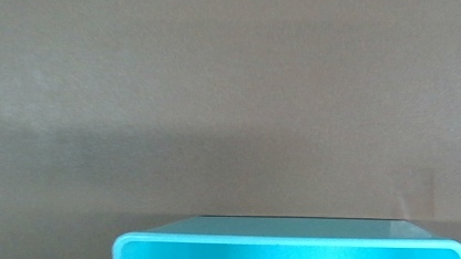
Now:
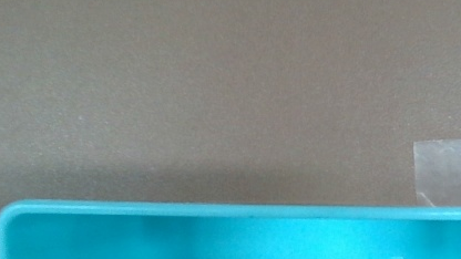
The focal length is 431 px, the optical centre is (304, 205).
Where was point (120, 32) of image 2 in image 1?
[168, 87]
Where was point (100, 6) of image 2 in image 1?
[152, 67]
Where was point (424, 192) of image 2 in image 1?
[397, 207]
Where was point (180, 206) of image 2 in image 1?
[230, 237]
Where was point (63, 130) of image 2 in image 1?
[126, 160]
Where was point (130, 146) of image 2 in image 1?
[177, 173]
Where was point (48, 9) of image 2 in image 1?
[112, 69]
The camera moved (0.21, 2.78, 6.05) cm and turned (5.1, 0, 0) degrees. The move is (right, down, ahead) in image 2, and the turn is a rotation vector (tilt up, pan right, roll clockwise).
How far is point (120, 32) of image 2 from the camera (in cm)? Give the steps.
In image 1: (168, 87)
Lens distortion: small
Corrected for the turn = (168, 87) rotated by (-5.1, 0, 0) degrees = (171, 127)
Parallax in y = 127 − 32 = 95 px
Pixels from centre = 127 − 205 = -78 px
Depth = (focal length × move down − pixels from centre × move ahead) / parallax = (431 × 2.78 − (-78) × 6.05) / 95 = (1198.18 − (-471.9)) / 95 = 1670.08 / 95 = 17.6 cm
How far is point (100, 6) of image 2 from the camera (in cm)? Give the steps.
In image 1: (152, 67)
Lens distortion: small
Corrected for the turn = (152, 67) rotated by (-5.1, 0, 0) degrees = (156, 108)
Parallax in y = 108 − 6 = 102 px
Pixels from centre = 108 − 205 = -97 px
Depth = (focal length × move down − pixels from centre × move ahead) / parallax = (431 × 2.78 − (-97) × 6.05) / 102 = (1198.18 − (-586.85)) / 102 = 1785.03 / 102 = 17.5 cm
